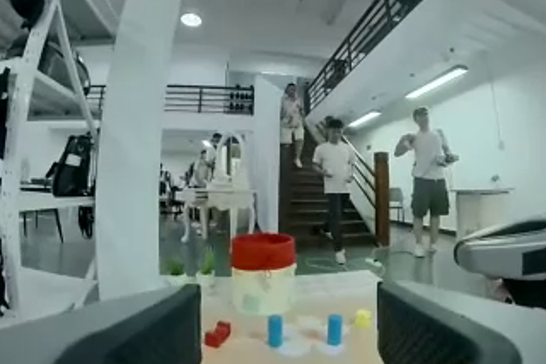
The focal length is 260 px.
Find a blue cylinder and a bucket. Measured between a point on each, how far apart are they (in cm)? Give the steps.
Blue cylinder: pixel (273, 320), depth ≈ 47.8 cm
Bucket: pixel (261, 260), depth ≈ 61.6 cm
Gap across the image ≈ 8.6 cm
Depth gap = 61.6 - 47.8 = 13.8 cm
Distance = √(gap across the image² + depth gap²) = √(8.6² + 13.8²) = 16.3 cm
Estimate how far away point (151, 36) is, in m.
1.071
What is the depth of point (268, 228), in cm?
317.2
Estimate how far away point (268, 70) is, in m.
8.105
